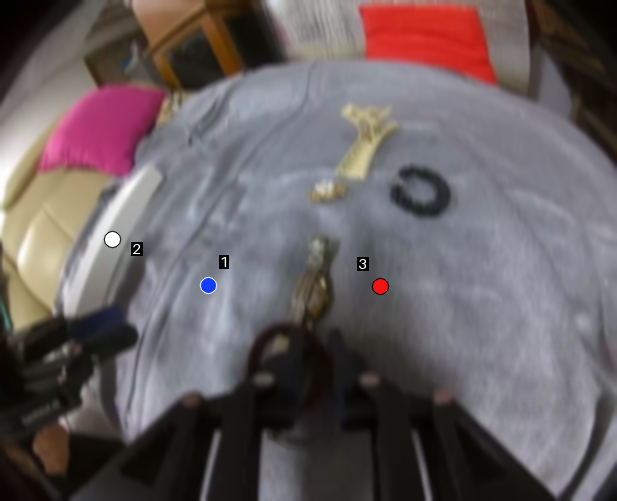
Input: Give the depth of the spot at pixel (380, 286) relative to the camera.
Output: 14.4 centimeters
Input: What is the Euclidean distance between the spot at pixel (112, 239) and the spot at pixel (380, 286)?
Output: 36.5 centimeters
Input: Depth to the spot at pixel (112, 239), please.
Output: 25.8 centimeters
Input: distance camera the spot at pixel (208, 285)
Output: 18.9 centimeters
